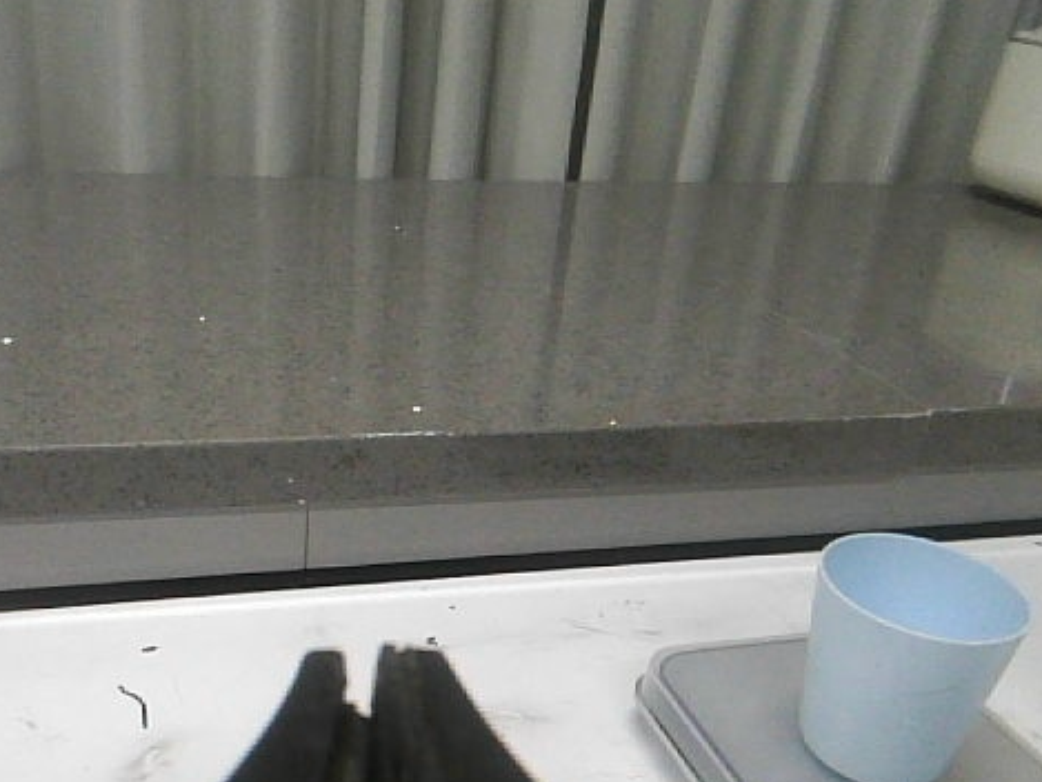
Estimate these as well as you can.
Prompt: The cup near [883, 638] length? Give it in mm.
Response: It's about 102 millimetres long.

Prompt: What's the camera depth reading for the cup near [883, 638]? Give it in mm.
Response: 403 millimetres, roughly.

